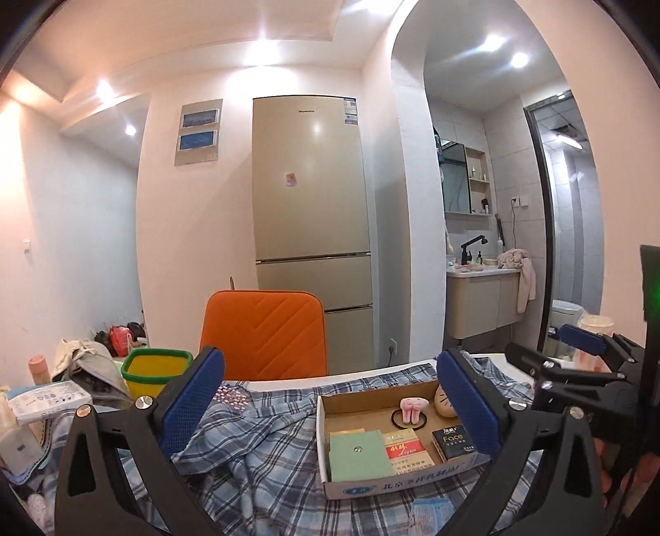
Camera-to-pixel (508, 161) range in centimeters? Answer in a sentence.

In this image, the depth of pixel (508, 161) is roughly 164 centimeters.

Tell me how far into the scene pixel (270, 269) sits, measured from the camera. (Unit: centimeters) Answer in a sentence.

In camera coordinates, pixel (270, 269) has a depth of 108 centimeters.

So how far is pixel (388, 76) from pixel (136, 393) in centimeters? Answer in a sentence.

Measured in 3D, the distance from pixel (388, 76) to pixel (136, 393) is 182 centimeters.

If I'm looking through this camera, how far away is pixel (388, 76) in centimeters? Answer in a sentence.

From the viewpoint of this photo, pixel (388, 76) is 118 centimeters away.

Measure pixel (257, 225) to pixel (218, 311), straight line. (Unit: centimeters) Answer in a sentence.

The straight-line distance between pixel (257, 225) and pixel (218, 311) is 53 centimeters.

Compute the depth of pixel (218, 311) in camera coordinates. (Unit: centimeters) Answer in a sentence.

The z-distance from the camera to pixel (218, 311) is 63 centimeters.

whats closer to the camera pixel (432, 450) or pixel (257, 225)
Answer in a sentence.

Of pixel (257, 225) and pixel (432, 450), the one nearer the lens is pixel (432, 450).

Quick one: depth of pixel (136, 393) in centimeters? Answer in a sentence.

Seen from the camera, pixel (136, 393) lies at a depth of 30 centimeters.

